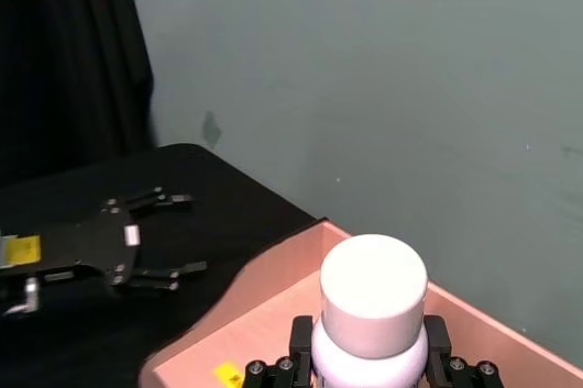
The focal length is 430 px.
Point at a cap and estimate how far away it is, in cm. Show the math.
Pixel: (374, 275)
Opposite edges: (374, 234), (374, 357)
Size in pixels = 357 − 234 = 123 px
True size ≈ 3.8 cm
Depth = focal length × true size ÷ size in pixels = 430 × 3.8 ÷ 123 = 13.3 cm
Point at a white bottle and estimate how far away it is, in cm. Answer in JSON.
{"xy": [369, 337], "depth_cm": 12.6}
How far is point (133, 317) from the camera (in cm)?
46.5
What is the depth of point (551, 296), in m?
0.429
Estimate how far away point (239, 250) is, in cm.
57.9
